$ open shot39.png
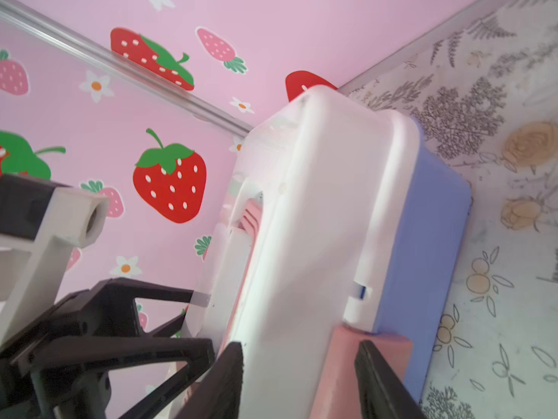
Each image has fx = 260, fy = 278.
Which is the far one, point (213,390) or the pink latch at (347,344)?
Looks like the pink latch at (347,344).
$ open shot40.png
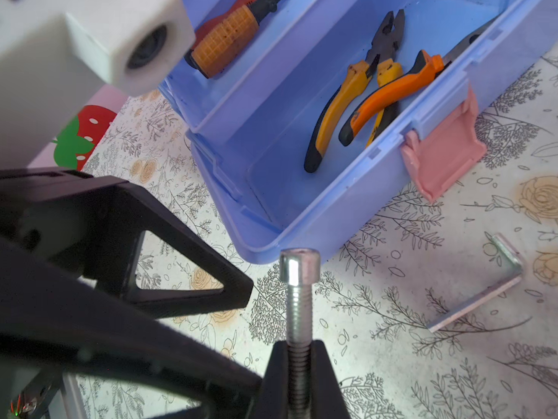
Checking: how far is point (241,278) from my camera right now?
Depth: 13.6 cm.
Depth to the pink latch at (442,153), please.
That's 15.6 cm.
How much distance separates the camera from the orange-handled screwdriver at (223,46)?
Around 22.5 cm.
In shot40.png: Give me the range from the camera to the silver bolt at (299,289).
It's about 8.7 cm away.
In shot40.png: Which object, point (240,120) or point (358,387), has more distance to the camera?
Point (240,120) sits farther back.
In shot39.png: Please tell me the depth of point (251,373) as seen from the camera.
11.0 cm.
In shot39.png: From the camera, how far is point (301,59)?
Looks like 39.6 cm.
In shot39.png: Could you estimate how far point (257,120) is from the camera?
67.7 cm.
